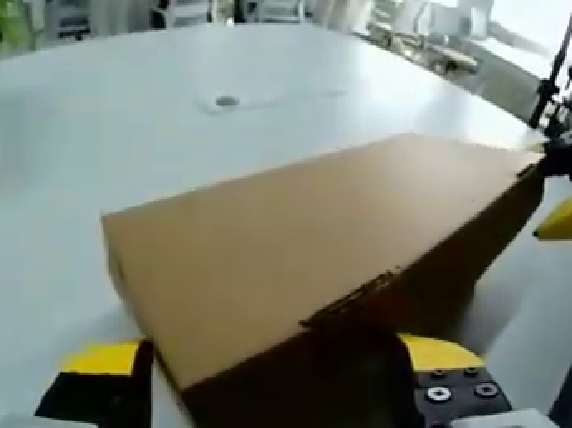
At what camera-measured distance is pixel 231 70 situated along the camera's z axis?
2.211 ft

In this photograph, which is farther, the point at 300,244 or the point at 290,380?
the point at 300,244

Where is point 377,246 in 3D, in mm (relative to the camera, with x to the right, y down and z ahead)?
(35, 13, 133)

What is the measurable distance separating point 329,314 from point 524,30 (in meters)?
5.133

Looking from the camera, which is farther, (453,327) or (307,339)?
(453,327)

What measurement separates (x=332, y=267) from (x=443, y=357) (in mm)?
51

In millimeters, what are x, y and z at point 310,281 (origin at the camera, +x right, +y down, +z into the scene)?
(8, 23, 118)

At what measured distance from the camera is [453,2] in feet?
13.056

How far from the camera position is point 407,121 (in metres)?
0.600

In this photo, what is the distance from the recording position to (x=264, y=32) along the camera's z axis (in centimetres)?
99.5

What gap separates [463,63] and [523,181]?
3764mm

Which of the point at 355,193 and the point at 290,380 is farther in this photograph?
the point at 355,193

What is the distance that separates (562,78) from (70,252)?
134.8 cm

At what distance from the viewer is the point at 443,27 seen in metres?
3.408

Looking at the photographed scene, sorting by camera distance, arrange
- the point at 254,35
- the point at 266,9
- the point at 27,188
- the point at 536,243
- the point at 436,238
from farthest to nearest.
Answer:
the point at 266,9 > the point at 254,35 > the point at 536,243 > the point at 27,188 > the point at 436,238

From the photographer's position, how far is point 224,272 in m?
0.126

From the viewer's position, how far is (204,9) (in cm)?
244.0

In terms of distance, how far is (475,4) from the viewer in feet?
12.349

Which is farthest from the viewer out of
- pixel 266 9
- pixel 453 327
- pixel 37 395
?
pixel 266 9

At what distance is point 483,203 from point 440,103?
2.150 ft

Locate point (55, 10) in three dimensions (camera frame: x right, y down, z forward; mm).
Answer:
(-1911, -1649, 2081)

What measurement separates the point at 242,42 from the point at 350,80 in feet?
1.115

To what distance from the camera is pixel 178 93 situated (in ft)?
1.839
